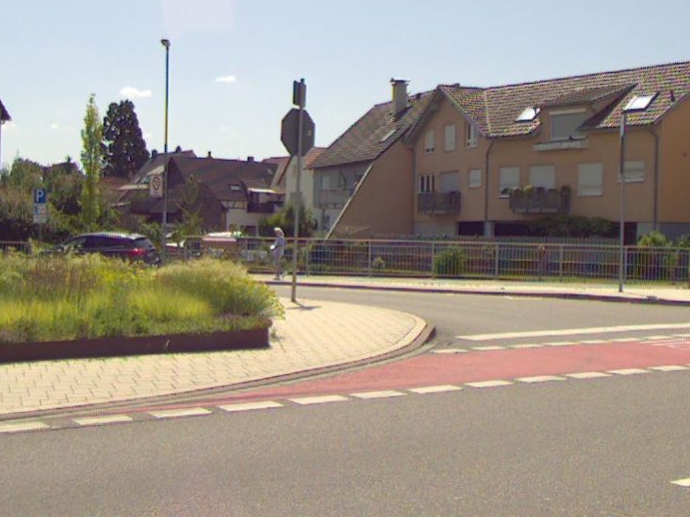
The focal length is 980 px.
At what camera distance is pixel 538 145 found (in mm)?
52738

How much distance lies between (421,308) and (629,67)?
125ft

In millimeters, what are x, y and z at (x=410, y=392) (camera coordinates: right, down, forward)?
(566, 1162, 9071)

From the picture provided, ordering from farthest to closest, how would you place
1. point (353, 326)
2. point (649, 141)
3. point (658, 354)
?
point (649, 141) → point (353, 326) → point (658, 354)

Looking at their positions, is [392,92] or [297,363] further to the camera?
[392,92]

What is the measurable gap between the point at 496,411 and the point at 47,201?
35946 mm

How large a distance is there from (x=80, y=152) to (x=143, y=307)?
28569 mm

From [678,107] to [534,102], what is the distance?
292 inches

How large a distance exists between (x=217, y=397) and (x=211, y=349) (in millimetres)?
2641

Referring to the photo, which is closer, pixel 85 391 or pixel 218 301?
pixel 85 391

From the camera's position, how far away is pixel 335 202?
69.4 meters

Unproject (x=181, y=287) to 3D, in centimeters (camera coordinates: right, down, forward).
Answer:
(-210, 35, 1236)

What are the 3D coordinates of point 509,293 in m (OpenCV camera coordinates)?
(3.60, 0.74, 22.50)

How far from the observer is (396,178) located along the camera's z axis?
63.5 metres

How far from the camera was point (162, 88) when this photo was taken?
117 ft

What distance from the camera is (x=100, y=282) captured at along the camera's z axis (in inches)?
505

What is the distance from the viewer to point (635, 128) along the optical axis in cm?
4857

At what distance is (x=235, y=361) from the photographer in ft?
34.0

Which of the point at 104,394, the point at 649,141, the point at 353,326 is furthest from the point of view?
the point at 649,141

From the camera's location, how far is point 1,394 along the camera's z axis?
811 centimetres

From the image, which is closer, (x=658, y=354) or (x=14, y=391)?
(x=14, y=391)

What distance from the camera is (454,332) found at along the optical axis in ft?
46.3

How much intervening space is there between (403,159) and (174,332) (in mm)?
53098
